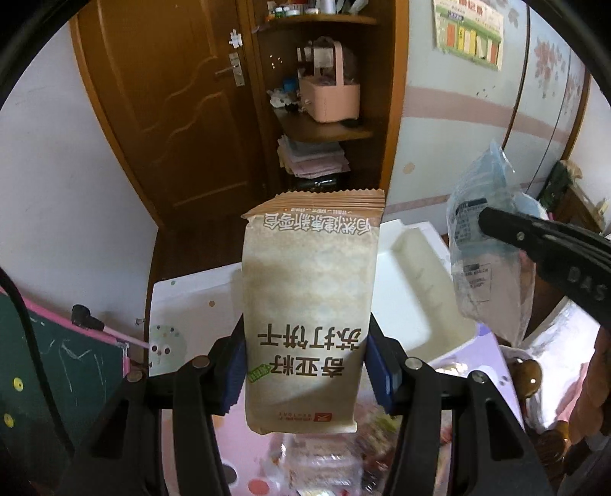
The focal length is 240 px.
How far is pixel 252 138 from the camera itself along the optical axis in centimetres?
119.1

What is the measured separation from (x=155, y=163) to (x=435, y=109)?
143.7 centimetres

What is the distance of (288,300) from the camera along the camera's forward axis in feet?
0.326

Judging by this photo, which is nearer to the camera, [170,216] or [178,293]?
[178,293]

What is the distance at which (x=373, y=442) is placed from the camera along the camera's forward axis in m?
0.271

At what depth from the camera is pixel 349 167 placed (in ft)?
3.391

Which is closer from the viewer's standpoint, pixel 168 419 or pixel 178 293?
pixel 168 419

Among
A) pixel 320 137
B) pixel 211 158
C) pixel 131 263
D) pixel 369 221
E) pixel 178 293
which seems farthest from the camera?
pixel 211 158

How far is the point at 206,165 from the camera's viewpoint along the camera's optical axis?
1.247 metres

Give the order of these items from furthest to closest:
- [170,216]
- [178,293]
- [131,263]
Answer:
[170,216] > [131,263] > [178,293]

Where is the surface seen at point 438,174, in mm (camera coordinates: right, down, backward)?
(606, -380, -883)

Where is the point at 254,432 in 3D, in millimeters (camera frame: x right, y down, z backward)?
(-85, 298, -315)

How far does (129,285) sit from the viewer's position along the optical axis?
973 millimetres

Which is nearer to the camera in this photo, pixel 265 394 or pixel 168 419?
pixel 265 394

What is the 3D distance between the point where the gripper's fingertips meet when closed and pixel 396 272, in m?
0.376

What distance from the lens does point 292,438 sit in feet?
1.005

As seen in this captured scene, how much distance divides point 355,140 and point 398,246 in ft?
2.087

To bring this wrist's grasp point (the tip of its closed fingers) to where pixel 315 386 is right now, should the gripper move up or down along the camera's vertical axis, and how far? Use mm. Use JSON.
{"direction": "down", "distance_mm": 25}

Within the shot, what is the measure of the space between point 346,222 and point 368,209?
0.014 meters

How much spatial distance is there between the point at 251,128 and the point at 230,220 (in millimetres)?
626

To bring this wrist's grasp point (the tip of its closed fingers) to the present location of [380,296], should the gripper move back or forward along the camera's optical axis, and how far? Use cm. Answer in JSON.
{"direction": "forward", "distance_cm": 30.7}

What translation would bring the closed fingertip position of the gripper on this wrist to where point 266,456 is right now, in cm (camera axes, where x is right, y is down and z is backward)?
(-6.3, 30.1, -15.8)

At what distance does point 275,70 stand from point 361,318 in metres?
1.239

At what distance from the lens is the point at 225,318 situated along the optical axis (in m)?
0.439

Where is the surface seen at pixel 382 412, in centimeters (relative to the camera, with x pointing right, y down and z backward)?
(12.6, 24.7, -30.4)

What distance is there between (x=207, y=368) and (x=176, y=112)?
132.6 centimetres

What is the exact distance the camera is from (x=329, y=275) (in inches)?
3.88
